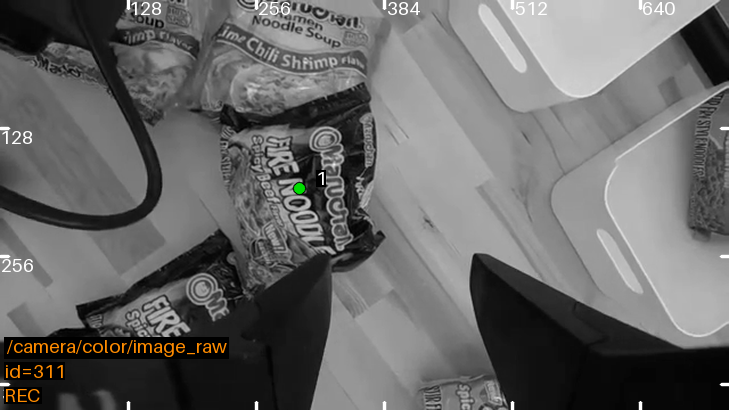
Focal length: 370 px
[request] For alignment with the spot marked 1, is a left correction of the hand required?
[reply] Yep
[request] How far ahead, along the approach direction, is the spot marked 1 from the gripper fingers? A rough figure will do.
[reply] 161 mm
